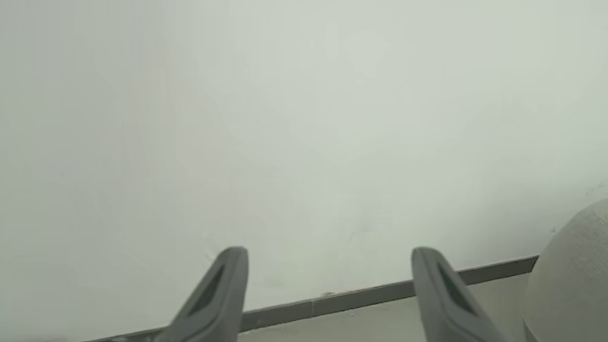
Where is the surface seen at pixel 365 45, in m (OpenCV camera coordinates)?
(0.097, -0.193, 0.664)

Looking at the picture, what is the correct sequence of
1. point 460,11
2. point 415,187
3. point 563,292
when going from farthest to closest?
point 415,187 > point 460,11 > point 563,292

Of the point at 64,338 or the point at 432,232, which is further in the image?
the point at 432,232

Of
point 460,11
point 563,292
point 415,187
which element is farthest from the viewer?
point 415,187

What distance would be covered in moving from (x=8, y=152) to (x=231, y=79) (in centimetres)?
32.8

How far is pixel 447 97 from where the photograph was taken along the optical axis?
72.6cm

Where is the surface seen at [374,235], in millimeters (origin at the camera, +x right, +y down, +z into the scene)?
(141, 128, 804)

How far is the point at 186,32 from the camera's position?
60.8 cm

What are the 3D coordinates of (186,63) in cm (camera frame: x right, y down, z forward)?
(-16.3, -15.0, 62.1)

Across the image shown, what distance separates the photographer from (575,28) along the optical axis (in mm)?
724

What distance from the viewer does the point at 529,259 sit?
0.94 metres

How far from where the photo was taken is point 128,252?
69.6 cm

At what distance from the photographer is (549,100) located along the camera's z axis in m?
0.77

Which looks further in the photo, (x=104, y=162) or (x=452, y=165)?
(x=452, y=165)

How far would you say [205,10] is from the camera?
603 mm

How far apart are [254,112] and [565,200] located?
723mm

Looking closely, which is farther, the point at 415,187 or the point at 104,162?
the point at 415,187

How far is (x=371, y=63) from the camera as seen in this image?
676 mm

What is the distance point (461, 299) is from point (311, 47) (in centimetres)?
60.2

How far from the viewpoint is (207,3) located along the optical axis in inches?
23.65

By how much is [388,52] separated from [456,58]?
0.12 m

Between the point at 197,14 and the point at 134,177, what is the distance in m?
0.26

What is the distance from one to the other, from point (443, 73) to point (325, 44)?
0.21m
